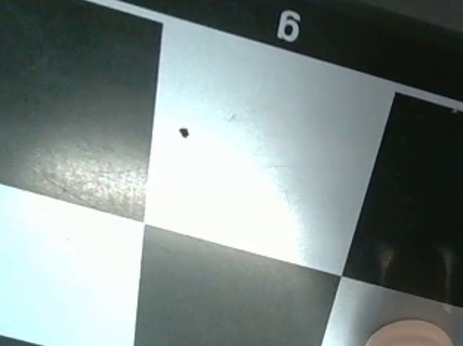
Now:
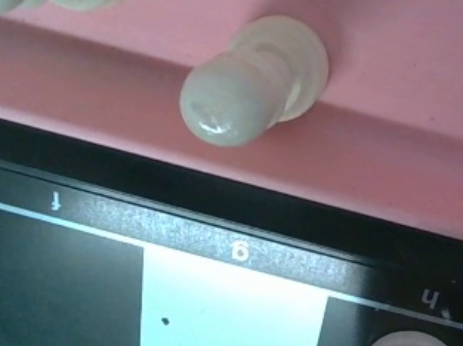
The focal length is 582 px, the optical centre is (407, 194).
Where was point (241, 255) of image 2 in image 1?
[290, 32]
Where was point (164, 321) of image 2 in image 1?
[183, 133]
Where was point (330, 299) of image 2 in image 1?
[397, 96]
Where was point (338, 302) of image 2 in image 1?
[406, 101]
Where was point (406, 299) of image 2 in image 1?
out of view
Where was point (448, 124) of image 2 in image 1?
out of view
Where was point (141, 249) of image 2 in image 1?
[159, 25]
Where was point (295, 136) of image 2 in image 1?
out of view
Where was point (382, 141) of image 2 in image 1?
out of view
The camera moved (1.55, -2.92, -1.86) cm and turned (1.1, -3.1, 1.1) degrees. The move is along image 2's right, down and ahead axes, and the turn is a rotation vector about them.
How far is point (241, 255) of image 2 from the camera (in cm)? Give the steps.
In image 1: (290, 32)
Lens distortion: small
Without the rotation = (290, 32) rotated by (-1.1, 3.1, -1.1) degrees = (320, 47)
Disparity in y = 47 − 255 = -208 px
Pixels from centre = 47 − 194 = -147 px
Depth = (focal length × move down − pixels from centre × move ahead) ÷ disparity = (582 × (-2.92) − (-147) × (-1.86)) ÷ (-208) = (-1699.44 − 273.42) ÷ (-208) = -1972.86 ÷ (-208) = 9.5 cm
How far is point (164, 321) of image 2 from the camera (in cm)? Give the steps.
In image 1: (183, 133)
Lens distortion: small
Without the rotation = (183, 133) rotated by (-1.1, 3.1, -1.1) degrees = (218, 149)
Disparity in y = 149 − 321 = -172 px
Pixels from centre = 149 − 194 = -45 px
Depth = (focal length × move down − pixels from centre × move ahead) ÷ disparity = (582 × (-2.92) − (-45) × (-1.86)) ÷ (-172) = (-1699.44 − 83.7) ÷ (-172) = -1783.14 ÷ (-172) = 10.4 cm
